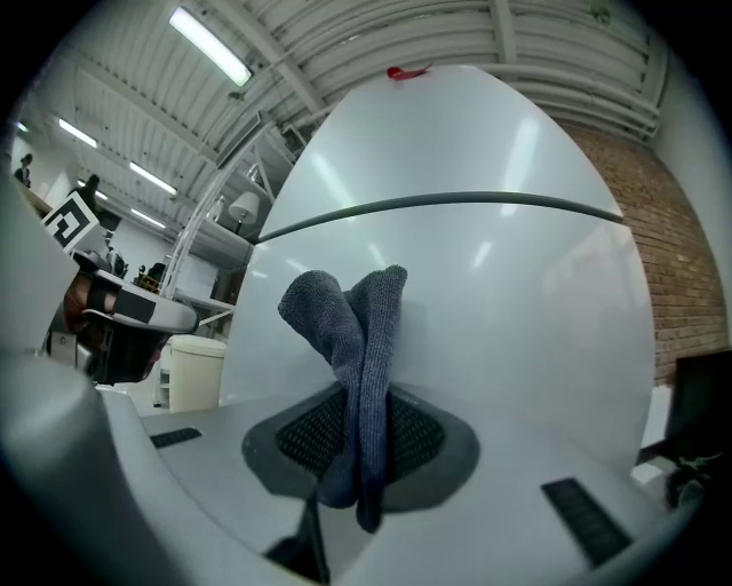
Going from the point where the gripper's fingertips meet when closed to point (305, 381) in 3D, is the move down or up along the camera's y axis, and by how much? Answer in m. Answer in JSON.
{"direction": "down", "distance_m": 0.024}

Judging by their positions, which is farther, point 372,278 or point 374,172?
point 374,172

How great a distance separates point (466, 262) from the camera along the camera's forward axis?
0.119 meters

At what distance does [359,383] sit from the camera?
0.090 meters

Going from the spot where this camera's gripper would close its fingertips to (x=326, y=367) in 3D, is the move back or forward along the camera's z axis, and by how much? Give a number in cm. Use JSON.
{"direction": "forward", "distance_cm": 3.4}

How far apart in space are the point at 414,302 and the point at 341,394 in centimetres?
8.0

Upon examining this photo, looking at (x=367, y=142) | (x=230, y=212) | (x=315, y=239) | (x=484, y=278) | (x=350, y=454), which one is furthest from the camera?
(x=230, y=212)

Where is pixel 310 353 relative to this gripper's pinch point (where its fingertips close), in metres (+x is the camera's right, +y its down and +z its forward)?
(-0.042, -0.002, 0.044)

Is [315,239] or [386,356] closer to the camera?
[386,356]

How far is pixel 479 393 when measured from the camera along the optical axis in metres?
0.093

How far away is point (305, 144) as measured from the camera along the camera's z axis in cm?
150.9

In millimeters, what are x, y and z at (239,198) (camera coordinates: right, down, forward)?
(-845, -670, 933)

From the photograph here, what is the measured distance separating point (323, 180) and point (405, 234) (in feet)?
0.617

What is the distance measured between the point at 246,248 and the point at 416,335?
125.7 centimetres

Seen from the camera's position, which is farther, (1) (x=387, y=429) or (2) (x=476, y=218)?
(2) (x=476, y=218)

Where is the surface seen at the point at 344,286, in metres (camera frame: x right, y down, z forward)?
(-0.018, -0.009, 0.155)

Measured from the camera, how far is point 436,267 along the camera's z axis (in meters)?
0.128

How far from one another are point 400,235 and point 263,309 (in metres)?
0.182

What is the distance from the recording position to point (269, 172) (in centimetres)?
126.6

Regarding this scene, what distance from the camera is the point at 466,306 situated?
4.41 inches

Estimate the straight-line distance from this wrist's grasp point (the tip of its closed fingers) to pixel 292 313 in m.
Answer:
0.059

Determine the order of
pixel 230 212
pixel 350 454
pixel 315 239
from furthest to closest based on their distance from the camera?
pixel 230 212 > pixel 315 239 > pixel 350 454

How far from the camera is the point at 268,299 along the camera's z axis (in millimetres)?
202

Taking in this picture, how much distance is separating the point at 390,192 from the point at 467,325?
150 mm

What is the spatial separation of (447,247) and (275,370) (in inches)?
8.02

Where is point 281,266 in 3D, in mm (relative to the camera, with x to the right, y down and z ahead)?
(-105, -40, 207)

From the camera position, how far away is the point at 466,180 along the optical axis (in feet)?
0.453
